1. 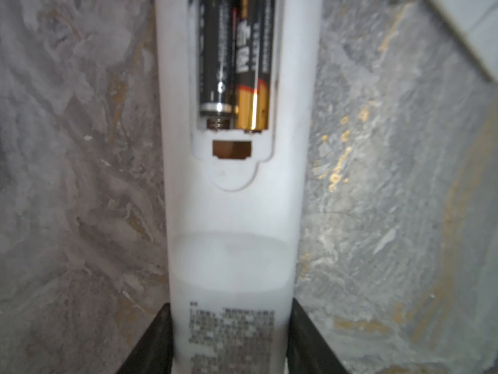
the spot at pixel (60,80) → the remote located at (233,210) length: 8.7 cm
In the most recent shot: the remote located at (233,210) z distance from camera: 6.9 cm
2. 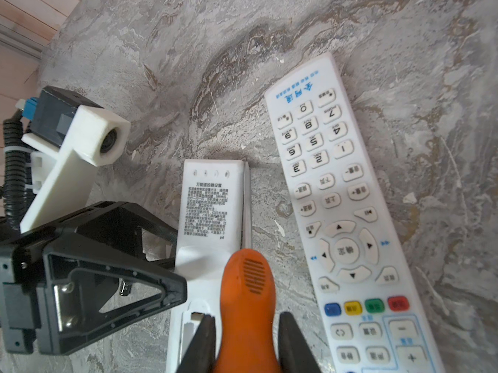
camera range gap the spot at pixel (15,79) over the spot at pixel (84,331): 50.2 cm
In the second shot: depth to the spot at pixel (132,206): 21.1 cm
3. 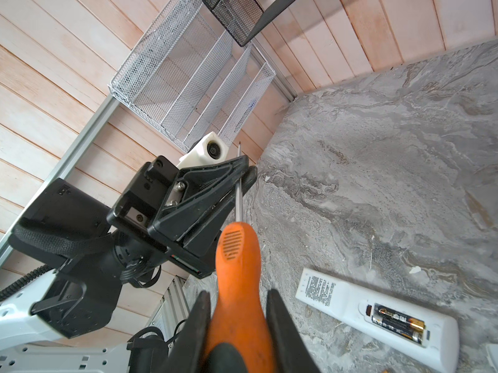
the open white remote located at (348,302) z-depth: 28.9 cm
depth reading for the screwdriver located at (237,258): 8.1 cm
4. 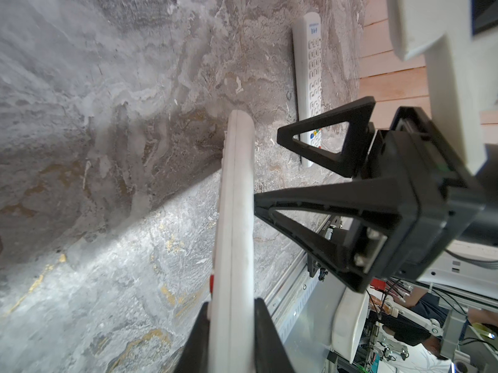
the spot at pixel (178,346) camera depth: 17.9 cm
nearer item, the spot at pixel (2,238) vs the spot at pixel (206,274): the spot at pixel (2,238)
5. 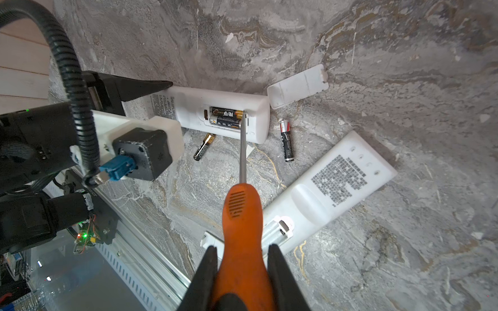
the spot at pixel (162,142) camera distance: 14.1 cm
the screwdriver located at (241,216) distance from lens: 8.8 cm
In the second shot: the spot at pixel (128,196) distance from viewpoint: 29.8 cm
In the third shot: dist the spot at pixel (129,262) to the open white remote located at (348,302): 27.4 cm
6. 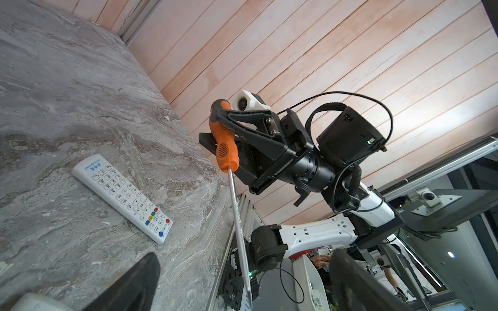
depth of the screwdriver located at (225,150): 17.0 cm
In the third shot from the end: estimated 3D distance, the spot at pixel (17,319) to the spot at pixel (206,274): 12.9 cm
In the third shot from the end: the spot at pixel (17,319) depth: 9.2 cm
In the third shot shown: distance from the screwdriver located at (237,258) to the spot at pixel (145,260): 14.0 cm
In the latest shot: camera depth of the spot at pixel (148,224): 31.3 cm
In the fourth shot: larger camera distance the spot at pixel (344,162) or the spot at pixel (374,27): the spot at pixel (374,27)
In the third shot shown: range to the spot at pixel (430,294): 25.6 cm
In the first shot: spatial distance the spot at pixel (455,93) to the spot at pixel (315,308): 9.2 cm
